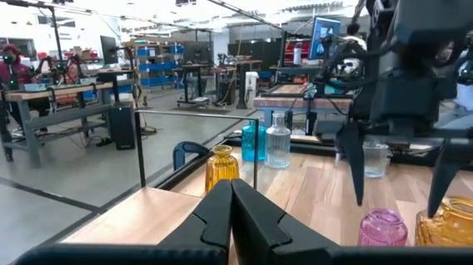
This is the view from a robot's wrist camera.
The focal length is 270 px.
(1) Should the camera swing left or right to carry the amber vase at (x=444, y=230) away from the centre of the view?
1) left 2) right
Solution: 1
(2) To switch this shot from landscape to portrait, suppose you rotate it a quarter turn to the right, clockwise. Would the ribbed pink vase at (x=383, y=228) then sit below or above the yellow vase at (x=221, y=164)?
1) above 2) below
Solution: 2
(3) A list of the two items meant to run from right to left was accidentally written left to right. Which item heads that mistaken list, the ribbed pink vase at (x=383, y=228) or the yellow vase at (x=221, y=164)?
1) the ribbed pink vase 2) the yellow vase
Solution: 2
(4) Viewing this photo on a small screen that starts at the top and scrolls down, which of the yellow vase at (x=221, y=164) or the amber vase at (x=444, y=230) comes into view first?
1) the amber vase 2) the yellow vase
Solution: 2
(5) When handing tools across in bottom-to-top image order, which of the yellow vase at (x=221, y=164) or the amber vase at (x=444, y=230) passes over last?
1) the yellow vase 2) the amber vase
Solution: 1
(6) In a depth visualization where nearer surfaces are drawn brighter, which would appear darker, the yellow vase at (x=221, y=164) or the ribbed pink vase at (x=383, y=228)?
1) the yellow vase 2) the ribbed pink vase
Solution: 1
